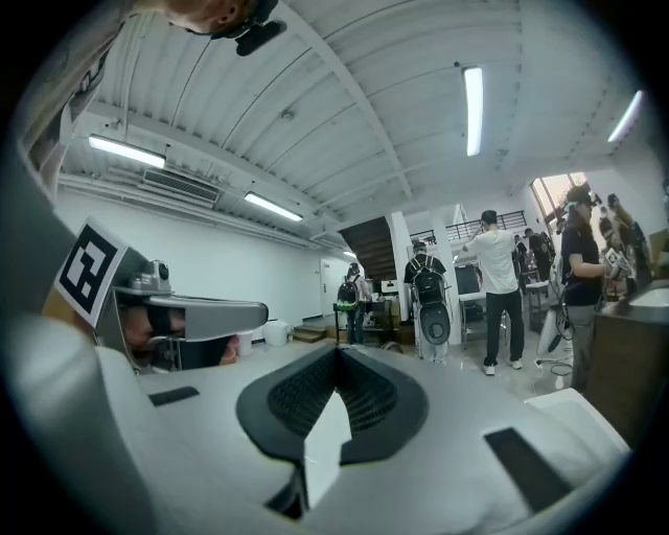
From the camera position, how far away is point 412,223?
6696mm

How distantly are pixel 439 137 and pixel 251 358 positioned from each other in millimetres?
4445

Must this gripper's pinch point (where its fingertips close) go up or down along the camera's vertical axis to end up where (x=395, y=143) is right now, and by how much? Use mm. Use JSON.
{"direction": "up", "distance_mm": 1681}

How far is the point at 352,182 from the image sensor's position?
2.516m

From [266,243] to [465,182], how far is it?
4.555 metres

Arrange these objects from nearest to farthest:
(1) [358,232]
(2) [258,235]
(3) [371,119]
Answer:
(3) [371,119], (2) [258,235], (1) [358,232]

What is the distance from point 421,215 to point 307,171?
19.082 ft

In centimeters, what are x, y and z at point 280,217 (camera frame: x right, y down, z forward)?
(-128.5, -111.7, 351.4)

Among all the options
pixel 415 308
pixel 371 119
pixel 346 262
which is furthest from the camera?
pixel 346 262

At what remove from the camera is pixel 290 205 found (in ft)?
10.026

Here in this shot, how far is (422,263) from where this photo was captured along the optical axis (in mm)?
1726

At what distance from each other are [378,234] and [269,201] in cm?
278.4

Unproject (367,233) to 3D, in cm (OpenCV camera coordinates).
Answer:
(84.8, -84.5, 409.2)

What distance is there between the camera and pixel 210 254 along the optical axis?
105.42 inches

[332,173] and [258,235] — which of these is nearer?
[332,173]

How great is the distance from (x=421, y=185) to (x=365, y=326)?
2.932m

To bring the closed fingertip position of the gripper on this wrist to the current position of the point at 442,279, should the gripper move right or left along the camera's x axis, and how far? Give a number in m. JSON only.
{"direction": "right", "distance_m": 1.187}

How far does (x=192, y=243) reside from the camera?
7.900 ft

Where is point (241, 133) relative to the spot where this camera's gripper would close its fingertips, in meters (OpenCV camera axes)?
(-1.091, -1.609, 1.263)

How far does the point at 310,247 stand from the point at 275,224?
1.250 m

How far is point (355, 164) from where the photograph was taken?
6.942 feet

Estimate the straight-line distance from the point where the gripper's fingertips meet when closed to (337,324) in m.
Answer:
2.961

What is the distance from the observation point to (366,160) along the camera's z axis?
6.700 ft

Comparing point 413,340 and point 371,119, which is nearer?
point 371,119

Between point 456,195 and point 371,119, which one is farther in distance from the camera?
point 456,195

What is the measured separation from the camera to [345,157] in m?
1.974

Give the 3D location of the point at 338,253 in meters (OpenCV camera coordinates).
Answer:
(0.101, -0.444, 5.813)
